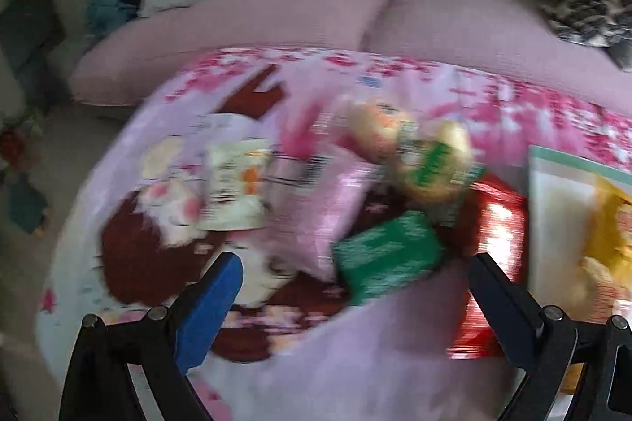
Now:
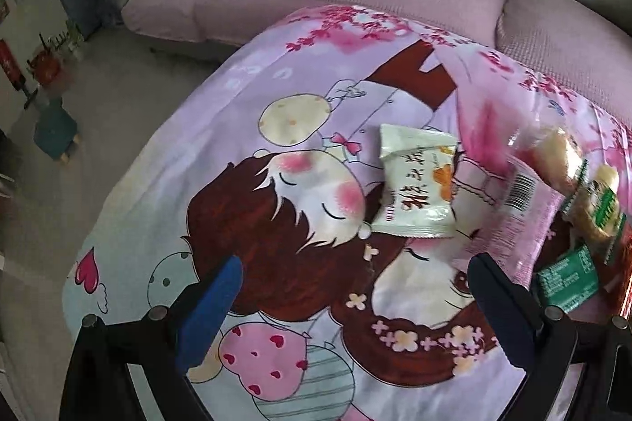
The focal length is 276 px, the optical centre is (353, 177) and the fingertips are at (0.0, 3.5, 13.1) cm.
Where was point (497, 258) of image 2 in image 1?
[282, 236]
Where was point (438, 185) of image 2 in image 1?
[243, 184]
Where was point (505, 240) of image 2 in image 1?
[288, 219]
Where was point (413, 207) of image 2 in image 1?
[226, 205]
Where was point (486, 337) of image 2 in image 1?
[303, 316]
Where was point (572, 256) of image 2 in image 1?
[392, 224]
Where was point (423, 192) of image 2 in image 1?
[232, 191]
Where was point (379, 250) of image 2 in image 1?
[213, 245]
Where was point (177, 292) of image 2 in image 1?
[96, 300]
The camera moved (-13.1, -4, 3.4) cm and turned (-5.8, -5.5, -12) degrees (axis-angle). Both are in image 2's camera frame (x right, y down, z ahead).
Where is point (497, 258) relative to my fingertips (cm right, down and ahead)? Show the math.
In image 1: (282, 236)
Lens distortion: too large to triangulate
Estimated depth ~ 15.9 cm
Right of the camera ~ 9.6 cm
Down from the camera ~ 5.4 cm
Offset = (right, down, depth) - fingertips = (9.6, 5.4, 15.9) - (0.0, 3.5, 13.1) = (9.6, 1.9, 2.8) cm
Would the fingertips close on that exact spot? no
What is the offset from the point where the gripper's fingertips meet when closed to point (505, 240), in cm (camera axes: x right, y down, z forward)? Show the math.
In image 1: (288, 219)
Lens distortion: too large to triangulate
Estimated depth ~ 16.1 cm
Right of the camera ~ 10.2 cm
Down from the camera ~ 4.2 cm
Offset = (right, down, depth) - fingertips = (10.2, 4.2, 16.1) - (0.0, 3.5, 13.1) = (10.2, 0.7, 3.0) cm
Would the fingertips close on that exact spot? no
